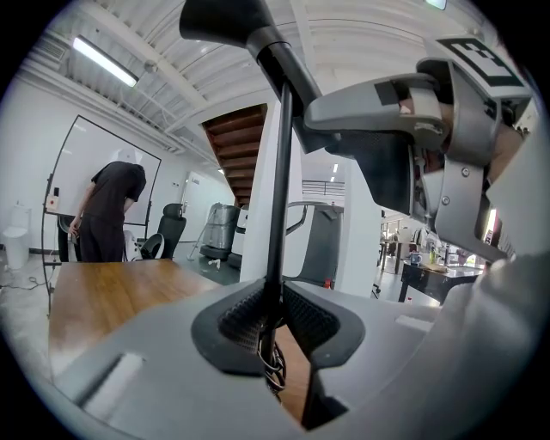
Q1. Which is farther from the spot the photo was taken from, point x=206, y=228 or point x=193, y=241? Reply in plain English.
A1. The more distant is point x=193, y=241.

Q2. is point x=388, y=286 nearer to camera compared to point x=332, y=128
Yes or no?
A2. no

Q3. I'm wondering how far point x=188, y=192 is from point x=278, y=224. Roughly is fine. Reply in plain English.
A3. The distance is about 14 feet.

Q4. How much distance separates the camera from point x=188, y=192? Roughly is fine. Reply in plain English.
A4. 11 feet.

Q5. Can you tell me which is farther away, point x=278, y=224 or point x=223, y=102? Reply in plain English.
A5. Point x=223, y=102, I'd say.

